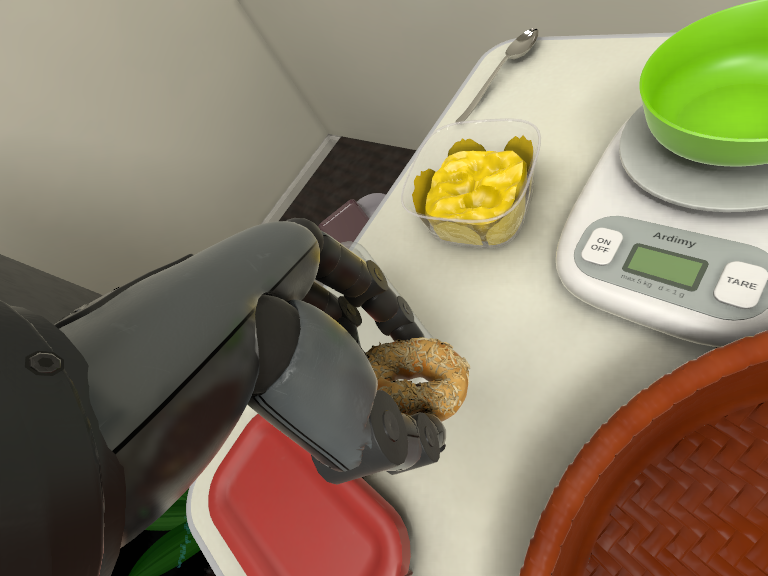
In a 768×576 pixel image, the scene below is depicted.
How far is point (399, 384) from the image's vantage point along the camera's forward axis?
16.4cm

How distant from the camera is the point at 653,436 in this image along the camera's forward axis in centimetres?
20.1

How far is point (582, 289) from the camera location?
0.25m

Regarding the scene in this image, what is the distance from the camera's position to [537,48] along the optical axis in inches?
15.87

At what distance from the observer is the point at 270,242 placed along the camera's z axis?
0.340ft

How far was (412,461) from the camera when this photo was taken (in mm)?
125

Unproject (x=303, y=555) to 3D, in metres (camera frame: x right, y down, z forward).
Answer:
(-0.055, 0.184, 0.247)

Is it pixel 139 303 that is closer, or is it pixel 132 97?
pixel 139 303

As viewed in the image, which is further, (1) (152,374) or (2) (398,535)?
(2) (398,535)

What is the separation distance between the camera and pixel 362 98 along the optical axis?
123.9 cm

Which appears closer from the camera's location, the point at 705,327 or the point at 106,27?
the point at 705,327

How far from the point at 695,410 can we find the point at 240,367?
0.25 m

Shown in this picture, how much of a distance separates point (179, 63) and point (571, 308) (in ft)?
4.40

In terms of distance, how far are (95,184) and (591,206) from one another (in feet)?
4.29

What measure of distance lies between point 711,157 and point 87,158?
1357 millimetres

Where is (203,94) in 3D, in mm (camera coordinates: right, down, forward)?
(-597, -640, 1187)

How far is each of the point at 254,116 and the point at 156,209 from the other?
19.17 inches

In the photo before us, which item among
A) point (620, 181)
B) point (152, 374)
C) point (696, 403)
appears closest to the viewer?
point (152, 374)

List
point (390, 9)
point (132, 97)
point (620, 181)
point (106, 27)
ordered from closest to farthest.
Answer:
point (620, 181) < point (390, 9) < point (106, 27) < point (132, 97)

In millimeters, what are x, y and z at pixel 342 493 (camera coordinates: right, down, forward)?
(-29, 143, 250)

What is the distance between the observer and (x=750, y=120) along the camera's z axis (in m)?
0.23

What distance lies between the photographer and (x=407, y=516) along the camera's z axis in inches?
9.91

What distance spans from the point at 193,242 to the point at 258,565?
130.6 cm
